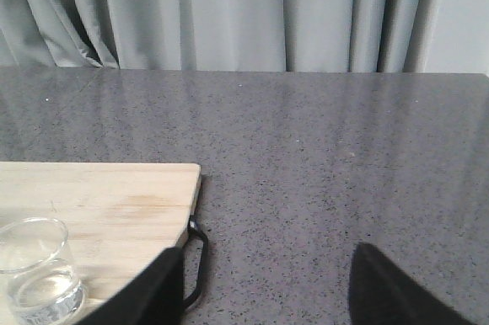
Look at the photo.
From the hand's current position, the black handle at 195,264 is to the left.
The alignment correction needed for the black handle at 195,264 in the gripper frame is 63 mm left and 133 mm down.
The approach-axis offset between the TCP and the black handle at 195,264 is 198 mm.
